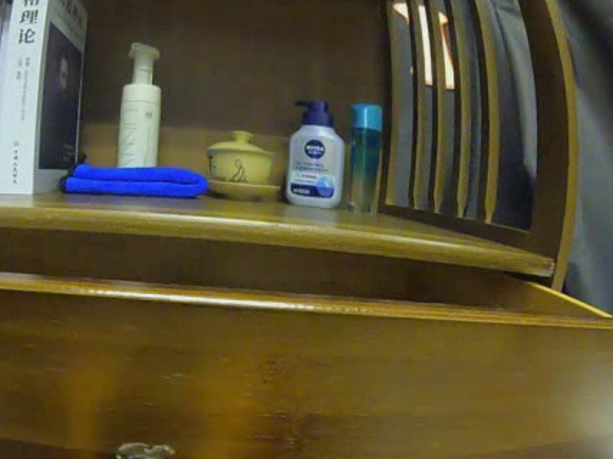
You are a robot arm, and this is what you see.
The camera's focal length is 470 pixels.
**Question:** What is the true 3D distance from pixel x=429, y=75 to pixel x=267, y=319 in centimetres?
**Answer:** 49.1 cm

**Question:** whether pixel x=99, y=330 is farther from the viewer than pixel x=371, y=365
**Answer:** nope

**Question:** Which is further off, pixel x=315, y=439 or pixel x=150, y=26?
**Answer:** pixel x=150, y=26

